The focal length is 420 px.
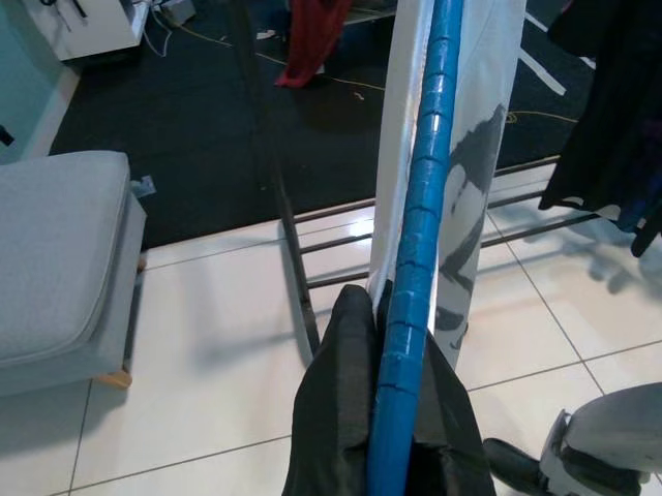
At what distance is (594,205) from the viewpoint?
0.975 m

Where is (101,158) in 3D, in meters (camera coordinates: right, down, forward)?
(-0.532, -0.208, 0.950)

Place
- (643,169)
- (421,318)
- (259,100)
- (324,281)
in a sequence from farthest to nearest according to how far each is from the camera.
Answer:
(324,281) → (643,169) → (259,100) → (421,318)

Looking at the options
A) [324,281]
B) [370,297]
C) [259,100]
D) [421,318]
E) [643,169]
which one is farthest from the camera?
[324,281]

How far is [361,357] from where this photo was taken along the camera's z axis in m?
0.070

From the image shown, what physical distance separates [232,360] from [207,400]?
9.9cm

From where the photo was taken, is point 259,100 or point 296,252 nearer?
point 259,100

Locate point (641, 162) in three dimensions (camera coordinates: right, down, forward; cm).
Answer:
(61.9, -17.4, 83.0)

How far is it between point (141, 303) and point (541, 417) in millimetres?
964

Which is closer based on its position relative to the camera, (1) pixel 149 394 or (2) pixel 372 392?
(2) pixel 372 392

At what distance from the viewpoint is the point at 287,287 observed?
106.5cm

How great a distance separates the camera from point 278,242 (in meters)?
1.167

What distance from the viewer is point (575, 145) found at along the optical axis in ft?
3.085

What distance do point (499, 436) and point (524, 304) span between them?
13.25 inches

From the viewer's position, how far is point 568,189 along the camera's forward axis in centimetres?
101.9

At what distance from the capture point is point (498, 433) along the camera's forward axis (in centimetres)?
82.8

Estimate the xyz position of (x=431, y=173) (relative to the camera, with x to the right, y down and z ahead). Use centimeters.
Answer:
(1.6, -1.3, 6.9)

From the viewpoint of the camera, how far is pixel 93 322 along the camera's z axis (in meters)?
0.706

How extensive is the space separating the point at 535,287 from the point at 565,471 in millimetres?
607

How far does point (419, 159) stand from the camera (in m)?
0.071

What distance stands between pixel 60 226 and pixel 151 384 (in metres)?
0.392

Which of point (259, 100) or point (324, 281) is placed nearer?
point (259, 100)

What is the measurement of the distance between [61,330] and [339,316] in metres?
0.739
